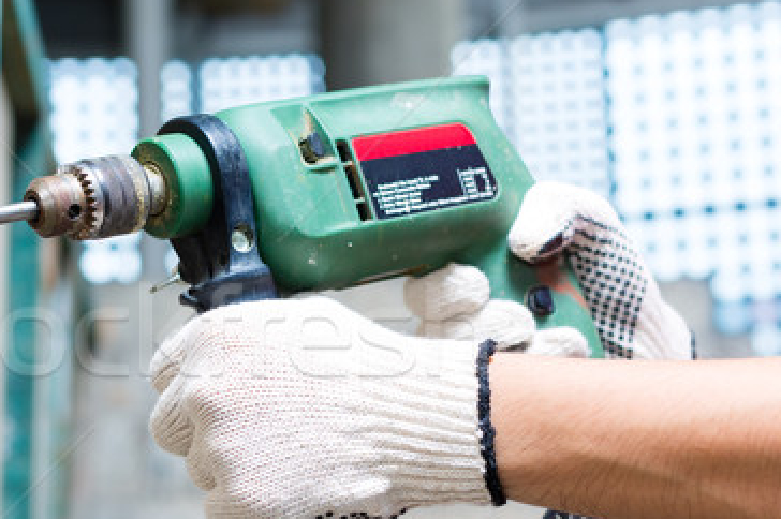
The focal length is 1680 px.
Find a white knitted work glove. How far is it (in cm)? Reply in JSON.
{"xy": [322, 417], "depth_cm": 77.9}
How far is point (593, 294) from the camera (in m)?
0.962
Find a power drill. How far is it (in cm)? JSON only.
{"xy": [299, 200], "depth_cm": 85.1}
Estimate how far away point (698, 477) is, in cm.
70.3
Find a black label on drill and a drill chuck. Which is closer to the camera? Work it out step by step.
Black label on drill: at (423, 170), depth ≈ 89.5 cm
Drill chuck: at (97, 198), depth ≈ 78.7 cm
Comparison: 78.7 < 89.5
Closer to the camera: drill chuck
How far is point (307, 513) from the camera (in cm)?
78.6
